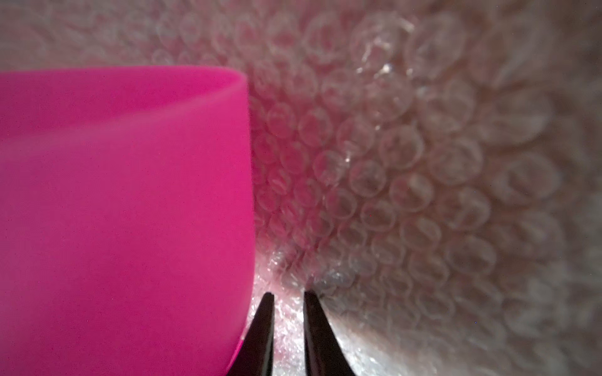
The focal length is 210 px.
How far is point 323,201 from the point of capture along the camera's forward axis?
0.072 m

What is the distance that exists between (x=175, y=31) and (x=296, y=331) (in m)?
0.130

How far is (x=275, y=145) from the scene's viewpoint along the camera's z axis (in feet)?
0.246

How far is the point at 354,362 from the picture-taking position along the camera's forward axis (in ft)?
0.314

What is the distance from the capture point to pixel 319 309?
86 mm

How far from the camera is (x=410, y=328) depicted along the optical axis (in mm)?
75

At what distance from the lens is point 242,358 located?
0.230ft

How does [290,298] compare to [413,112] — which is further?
[290,298]

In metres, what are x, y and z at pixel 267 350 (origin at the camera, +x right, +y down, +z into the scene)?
(-0.009, 0.057, 0.079)

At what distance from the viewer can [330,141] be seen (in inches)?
2.55

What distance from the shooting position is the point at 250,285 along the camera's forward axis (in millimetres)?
108

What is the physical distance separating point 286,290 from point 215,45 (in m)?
0.095

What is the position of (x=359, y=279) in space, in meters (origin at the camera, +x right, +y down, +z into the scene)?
(0.024, 0.032, 0.076)

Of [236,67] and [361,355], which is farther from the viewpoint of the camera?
[361,355]

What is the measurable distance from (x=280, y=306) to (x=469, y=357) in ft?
0.241

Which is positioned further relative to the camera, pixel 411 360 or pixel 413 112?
pixel 411 360

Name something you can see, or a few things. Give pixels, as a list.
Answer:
- pink bowl [123,211]
